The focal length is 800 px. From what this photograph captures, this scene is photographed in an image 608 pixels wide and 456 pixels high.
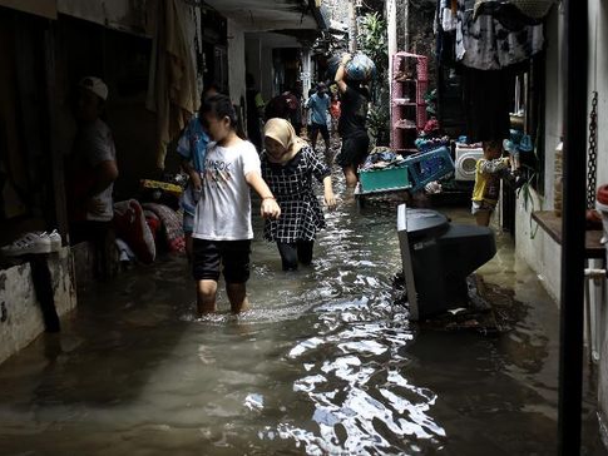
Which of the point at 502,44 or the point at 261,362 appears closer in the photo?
the point at 261,362

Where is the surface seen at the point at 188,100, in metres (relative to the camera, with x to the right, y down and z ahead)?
(-1.16, -1.29, 8.19)

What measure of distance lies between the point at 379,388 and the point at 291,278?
3300mm

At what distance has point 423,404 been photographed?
474 cm

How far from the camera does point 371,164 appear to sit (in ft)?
41.3

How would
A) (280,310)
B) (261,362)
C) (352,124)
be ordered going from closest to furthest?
(261,362)
(280,310)
(352,124)

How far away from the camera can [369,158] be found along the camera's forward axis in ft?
43.2

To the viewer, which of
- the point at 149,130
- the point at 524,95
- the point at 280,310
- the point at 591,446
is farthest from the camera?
the point at 149,130

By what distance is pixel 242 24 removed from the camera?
15.4 meters

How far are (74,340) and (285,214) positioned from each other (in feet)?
9.05

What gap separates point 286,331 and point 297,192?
215 centimetres

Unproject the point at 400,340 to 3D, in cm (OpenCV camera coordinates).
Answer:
(72, 84, 600)

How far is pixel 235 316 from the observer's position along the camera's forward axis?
6703 millimetres

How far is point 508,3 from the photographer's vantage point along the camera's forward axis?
6.40m

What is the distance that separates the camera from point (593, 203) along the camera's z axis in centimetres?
523

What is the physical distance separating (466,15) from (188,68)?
9.26ft

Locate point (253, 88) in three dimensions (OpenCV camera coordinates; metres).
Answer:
(-1.14, -3.19, 18.43)

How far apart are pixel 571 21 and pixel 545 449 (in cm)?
243

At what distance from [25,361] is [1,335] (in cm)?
24

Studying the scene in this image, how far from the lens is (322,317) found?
6.74m

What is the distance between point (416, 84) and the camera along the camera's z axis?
1673cm

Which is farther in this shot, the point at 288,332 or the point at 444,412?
the point at 288,332
